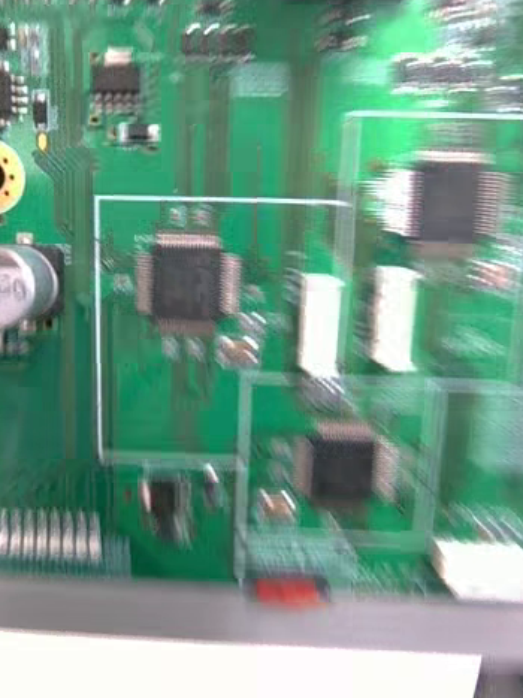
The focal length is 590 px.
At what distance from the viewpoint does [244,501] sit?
84mm

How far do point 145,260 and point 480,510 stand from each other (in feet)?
0.192

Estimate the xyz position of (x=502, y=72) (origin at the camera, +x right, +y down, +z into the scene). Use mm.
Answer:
(30, -34, 75)

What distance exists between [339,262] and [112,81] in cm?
3.7

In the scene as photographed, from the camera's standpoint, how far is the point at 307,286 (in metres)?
0.079

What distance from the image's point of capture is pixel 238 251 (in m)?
0.079

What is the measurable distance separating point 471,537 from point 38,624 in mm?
67

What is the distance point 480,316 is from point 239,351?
0.106ft

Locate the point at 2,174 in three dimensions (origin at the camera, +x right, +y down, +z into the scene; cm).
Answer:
(-3.5, -2.3, 7.7)

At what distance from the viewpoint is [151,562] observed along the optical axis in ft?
0.283

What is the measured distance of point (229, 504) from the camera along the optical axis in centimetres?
8.5

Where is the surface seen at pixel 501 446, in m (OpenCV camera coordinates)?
(0.033, 0.014, 0.083)

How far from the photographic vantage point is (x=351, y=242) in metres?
0.078

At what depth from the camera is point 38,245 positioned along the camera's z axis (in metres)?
0.077

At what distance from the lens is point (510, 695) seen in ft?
0.275

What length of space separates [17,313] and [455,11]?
65mm

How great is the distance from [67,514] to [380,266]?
0.187 feet

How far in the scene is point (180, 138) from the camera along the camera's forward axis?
76 mm
